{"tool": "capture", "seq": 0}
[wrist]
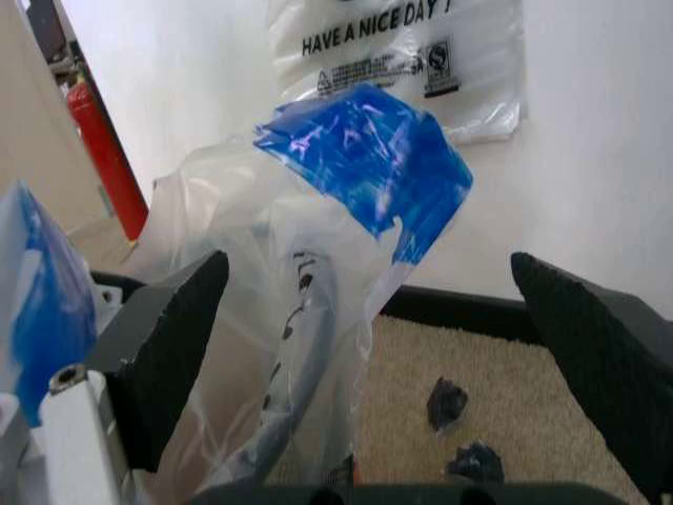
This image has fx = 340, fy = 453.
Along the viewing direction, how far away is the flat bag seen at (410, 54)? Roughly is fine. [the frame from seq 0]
The estimated depth of the flat bag seen at (410, 54) from the camera is 38 cm.
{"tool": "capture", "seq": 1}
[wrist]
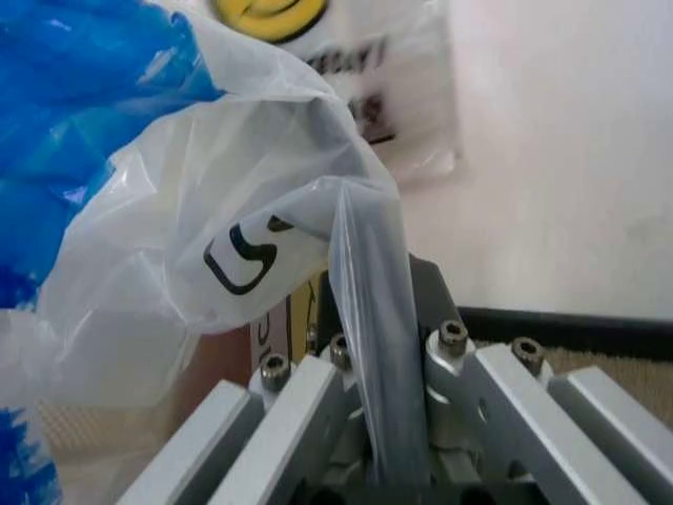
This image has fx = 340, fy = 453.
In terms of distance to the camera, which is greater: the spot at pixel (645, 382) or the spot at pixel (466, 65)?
Of the spot at pixel (645, 382) and the spot at pixel (466, 65), the one sitting further away is the spot at pixel (645, 382).
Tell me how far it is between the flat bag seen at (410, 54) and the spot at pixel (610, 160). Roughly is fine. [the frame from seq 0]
The distance from the flat bag seen at (410, 54) to the spot at pixel (610, 160) is 22 cm.
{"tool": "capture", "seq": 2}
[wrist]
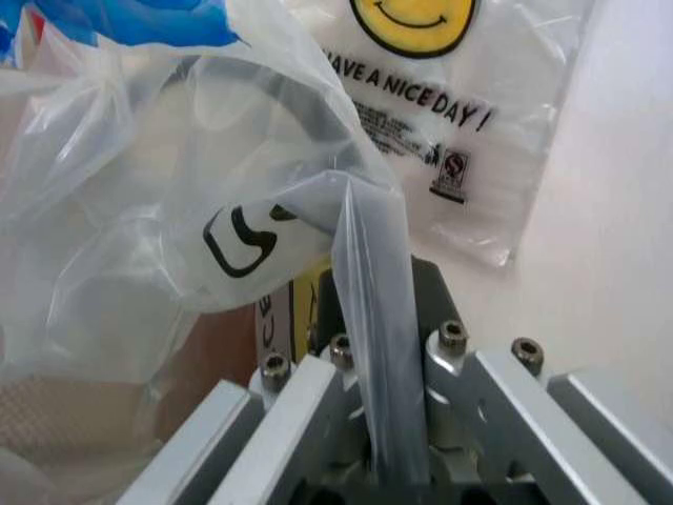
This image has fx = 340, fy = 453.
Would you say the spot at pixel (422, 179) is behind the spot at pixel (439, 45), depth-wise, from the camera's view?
yes
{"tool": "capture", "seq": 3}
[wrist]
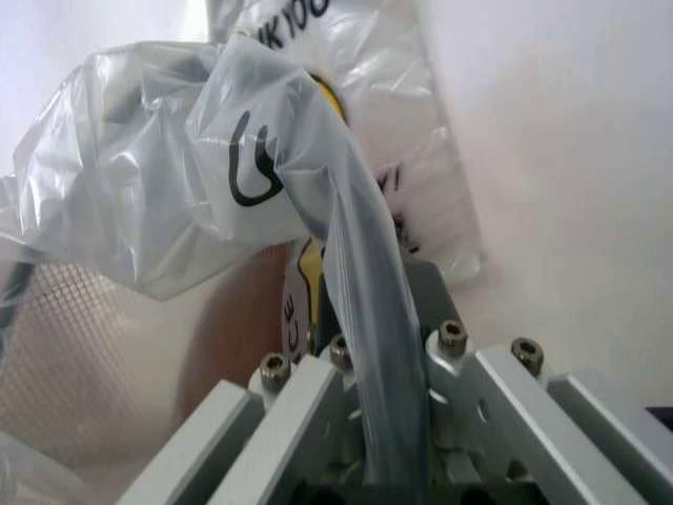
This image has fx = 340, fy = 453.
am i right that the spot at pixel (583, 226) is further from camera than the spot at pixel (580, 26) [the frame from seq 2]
yes
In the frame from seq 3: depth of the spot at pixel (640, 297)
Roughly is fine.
From the lens, the spot at pixel (640, 297) is about 34 cm away.
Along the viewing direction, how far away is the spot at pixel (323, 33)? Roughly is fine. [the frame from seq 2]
Looking through the camera, the spot at pixel (323, 33) is about 38 cm away.
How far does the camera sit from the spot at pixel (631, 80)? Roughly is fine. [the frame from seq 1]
Measured from the camera, the spot at pixel (631, 80) is 28 cm away.
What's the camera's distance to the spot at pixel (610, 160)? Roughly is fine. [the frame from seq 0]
Judging by eye, the spot at pixel (610, 160) is 34 cm from the camera.
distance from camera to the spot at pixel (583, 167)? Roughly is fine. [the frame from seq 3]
The distance between the lens and the spot at pixel (583, 167) is 31 cm.
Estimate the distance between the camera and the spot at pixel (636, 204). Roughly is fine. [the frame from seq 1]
The distance between the lens and the spot at pixel (636, 204) is 33 cm.
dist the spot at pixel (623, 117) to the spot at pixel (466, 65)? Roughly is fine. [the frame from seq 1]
The direct distance between the spot at pixel (623, 117) and the spot at pixel (466, 65) works out to 14 cm.
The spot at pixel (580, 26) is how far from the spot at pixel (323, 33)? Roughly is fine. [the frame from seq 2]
The spot at pixel (323, 33) and the spot at pixel (580, 26) sit about 24 cm from each other.
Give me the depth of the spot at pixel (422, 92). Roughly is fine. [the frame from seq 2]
The spot at pixel (422, 92) lies at roughly 35 cm from the camera.
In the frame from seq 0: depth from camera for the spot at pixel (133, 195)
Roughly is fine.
The picture puts the spot at pixel (133, 195) at a depth of 97 cm.
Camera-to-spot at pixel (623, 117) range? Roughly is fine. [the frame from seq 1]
From where the picture was taken, the spot at pixel (623, 117) is about 30 cm away.
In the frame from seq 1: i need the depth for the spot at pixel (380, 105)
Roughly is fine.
The spot at pixel (380, 105) lies at roughly 34 cm from the camera.
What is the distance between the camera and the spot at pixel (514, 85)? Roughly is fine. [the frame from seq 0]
The camera sees the spot at pixel (514, 85) at a depth of 35 cm.
